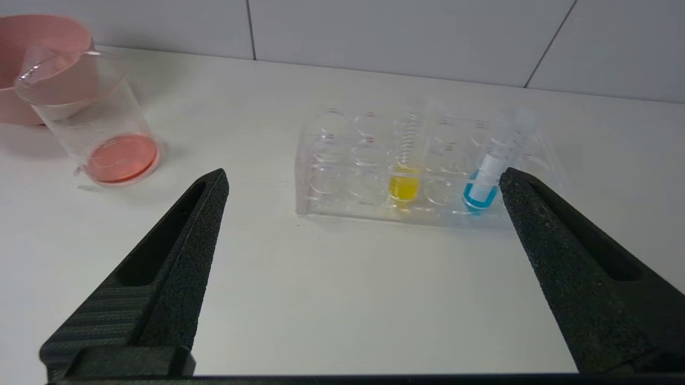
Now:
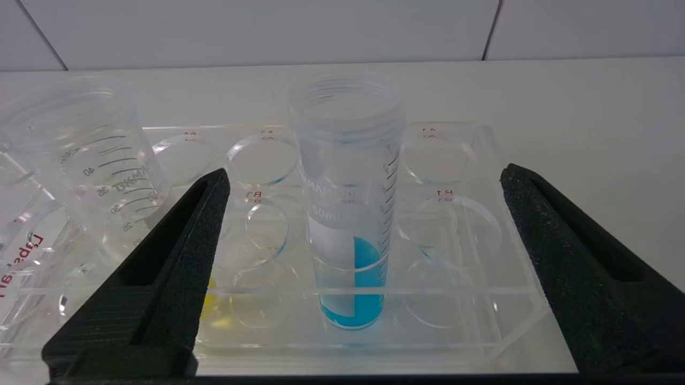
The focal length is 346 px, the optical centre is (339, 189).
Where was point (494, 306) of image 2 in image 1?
hidden
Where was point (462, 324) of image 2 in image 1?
[508, 224]
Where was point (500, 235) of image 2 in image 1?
hidden
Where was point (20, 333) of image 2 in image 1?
[301, 207]
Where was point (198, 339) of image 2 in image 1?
[388, 217]
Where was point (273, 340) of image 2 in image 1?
[423, 221]
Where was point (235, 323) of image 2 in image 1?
[404, 212]
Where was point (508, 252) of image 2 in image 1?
hidden
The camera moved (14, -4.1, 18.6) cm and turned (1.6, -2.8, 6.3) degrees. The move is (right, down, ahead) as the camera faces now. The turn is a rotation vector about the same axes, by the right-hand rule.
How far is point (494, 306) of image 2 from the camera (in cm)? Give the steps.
In image 1: hidden, so can't triangulate
Estimated depth ≈ 17.3 cm
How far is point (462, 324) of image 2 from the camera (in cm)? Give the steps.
In image 1: (508, 224)
Lens distortion: small
With the camera's turn undone = (508, 224) rotated by (-1.6, 2.8, -6.3) degrees = (533, 215)
Disparity in y = 215 − 324 = -109 px
Pixels from centre = 215 − 189 = 26 px
Depth = (focal length × move down − pixels from centre × move ahead) / disparity = (346 × (-4.1) − 26 × 18.6) / (-109) = (-1418.6 − 483.6) / (-109) = -1902.2 / (-109) = 17.5 cm
